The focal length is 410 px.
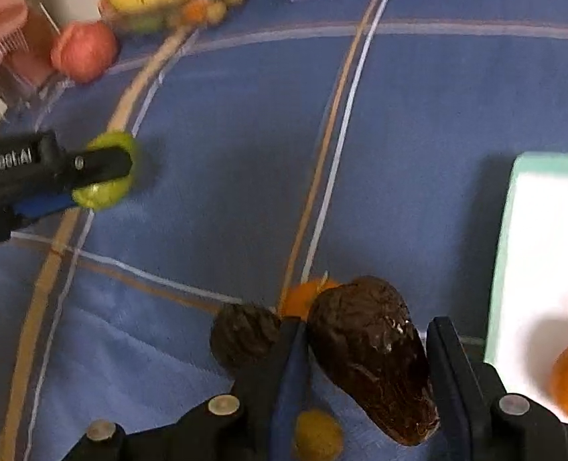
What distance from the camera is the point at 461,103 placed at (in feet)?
0.737

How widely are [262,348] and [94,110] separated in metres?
0.355

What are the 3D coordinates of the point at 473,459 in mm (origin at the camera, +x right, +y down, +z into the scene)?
(33, 43, 61)

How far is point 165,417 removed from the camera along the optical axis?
211 millimetres

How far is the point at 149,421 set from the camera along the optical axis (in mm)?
213

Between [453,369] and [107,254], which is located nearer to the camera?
[453,369]

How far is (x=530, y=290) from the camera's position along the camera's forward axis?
0.536 feet

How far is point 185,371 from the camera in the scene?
8.63 inches

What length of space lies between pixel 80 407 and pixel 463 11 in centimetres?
40.4

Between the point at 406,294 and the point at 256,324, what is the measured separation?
73mm

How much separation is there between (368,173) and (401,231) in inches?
1.69

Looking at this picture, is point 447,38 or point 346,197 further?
point 447,38

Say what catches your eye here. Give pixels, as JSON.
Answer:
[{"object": "white tray", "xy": [512, 231]}]

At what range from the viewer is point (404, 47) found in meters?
0.266

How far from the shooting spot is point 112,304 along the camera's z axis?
263 millimetres

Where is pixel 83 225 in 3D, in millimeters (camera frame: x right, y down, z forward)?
(-169, -3, 315)

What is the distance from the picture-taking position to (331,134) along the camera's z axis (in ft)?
0.829

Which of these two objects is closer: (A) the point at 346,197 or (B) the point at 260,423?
(B) the point at 260,423
